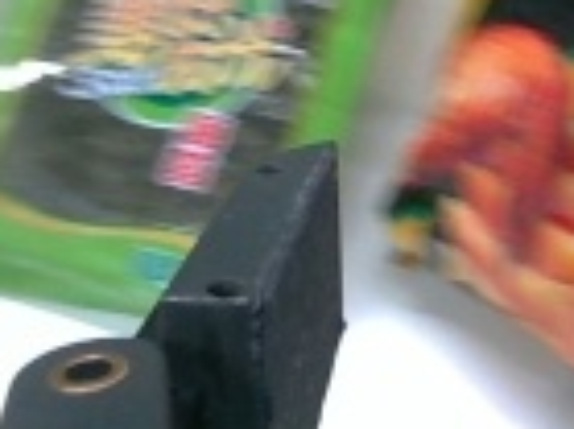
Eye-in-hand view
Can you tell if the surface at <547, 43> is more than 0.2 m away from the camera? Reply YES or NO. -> NO.
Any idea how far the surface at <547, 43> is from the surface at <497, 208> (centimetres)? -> About 3.5 cm.
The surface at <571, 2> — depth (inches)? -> About 6.1 in.
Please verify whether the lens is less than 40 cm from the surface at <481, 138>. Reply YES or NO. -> YES.
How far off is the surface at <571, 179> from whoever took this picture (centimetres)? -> About 16.0 cm.
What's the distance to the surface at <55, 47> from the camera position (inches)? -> About 9.8 in.
